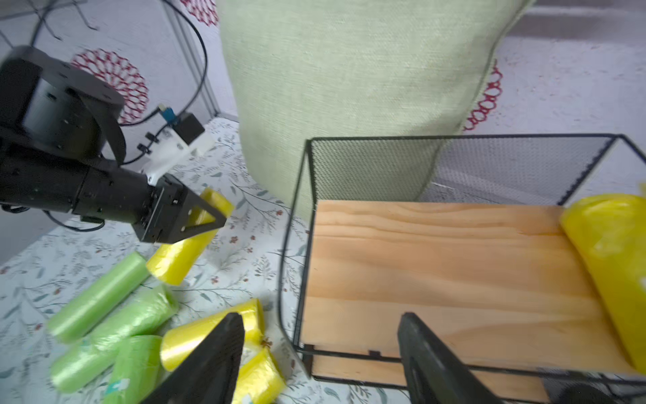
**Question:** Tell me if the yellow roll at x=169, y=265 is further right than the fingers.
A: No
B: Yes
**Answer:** A

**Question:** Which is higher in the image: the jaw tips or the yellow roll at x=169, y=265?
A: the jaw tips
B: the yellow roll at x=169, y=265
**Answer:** B

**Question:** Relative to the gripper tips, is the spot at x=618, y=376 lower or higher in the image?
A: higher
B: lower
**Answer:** B

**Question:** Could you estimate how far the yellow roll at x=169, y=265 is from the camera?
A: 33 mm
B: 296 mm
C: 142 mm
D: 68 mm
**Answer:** B

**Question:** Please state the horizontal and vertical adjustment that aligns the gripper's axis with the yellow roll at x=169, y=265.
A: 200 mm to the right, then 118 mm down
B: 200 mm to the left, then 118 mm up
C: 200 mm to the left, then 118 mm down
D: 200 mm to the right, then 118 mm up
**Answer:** C

